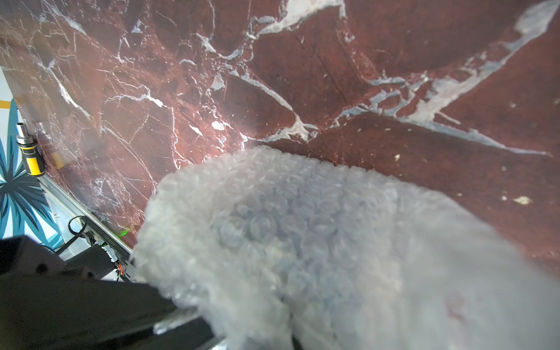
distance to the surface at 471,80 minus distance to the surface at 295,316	24 millimeters
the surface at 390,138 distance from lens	112 millimeters
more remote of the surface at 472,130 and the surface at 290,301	the surface at 472,130
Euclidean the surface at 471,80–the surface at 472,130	22 millimeters
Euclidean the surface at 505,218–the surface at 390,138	67 millimeters
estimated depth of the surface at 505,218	101 millimeters
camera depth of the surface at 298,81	124 millimeters
